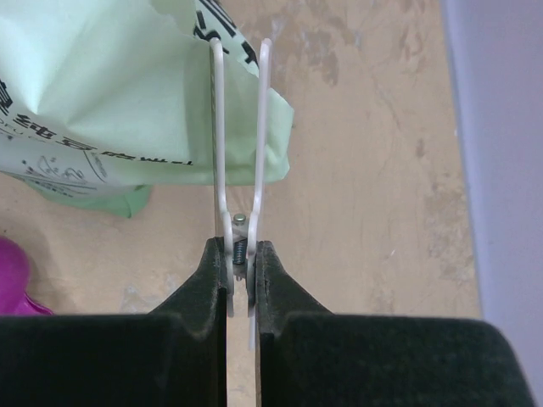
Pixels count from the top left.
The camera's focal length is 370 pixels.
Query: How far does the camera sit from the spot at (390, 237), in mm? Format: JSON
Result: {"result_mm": 469}
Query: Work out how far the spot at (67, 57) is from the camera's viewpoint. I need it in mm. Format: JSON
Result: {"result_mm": 103}
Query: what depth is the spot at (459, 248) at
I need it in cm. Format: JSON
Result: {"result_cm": 52.9}
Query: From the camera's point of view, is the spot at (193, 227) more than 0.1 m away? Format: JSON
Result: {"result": true}
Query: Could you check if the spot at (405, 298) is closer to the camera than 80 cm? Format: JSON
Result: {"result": true}
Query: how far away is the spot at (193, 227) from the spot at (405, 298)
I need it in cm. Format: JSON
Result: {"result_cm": 30.4}
